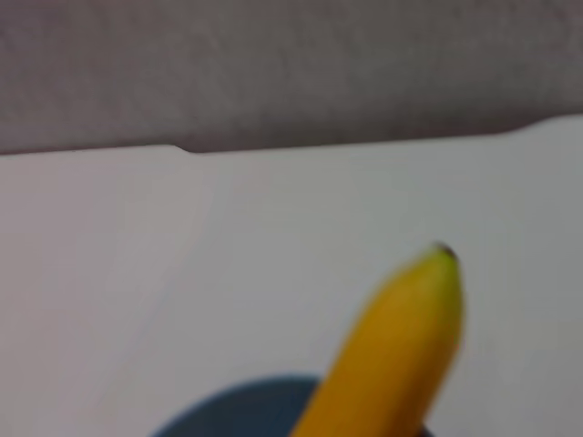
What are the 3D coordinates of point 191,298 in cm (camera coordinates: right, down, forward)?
(-7.7, 5.7, 40.3)

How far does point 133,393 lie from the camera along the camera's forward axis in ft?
1.14

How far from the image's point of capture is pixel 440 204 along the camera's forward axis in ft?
1.39

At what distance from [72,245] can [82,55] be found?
19.5 centimetres

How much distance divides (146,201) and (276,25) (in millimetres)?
199

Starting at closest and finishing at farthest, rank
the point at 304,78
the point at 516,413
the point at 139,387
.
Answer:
the point at 516,413 → the point at 139,387 → the point at 304,78

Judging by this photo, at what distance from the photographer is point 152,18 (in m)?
0.50

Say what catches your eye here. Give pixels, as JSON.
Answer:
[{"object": "banana", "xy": [397, 350]}]

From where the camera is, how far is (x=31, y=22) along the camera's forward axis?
0.54m

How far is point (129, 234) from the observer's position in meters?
0.48

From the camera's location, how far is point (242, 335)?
14.35 inches

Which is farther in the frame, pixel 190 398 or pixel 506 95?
pixel 506 95

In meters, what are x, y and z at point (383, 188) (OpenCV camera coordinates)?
(0.070, -0.025, 0.454)

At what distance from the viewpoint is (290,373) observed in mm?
333

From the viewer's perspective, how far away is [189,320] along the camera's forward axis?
38.6 centimetres

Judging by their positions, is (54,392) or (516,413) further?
(54,392)

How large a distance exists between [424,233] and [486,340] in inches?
3.94

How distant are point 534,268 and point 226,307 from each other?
0.21 m
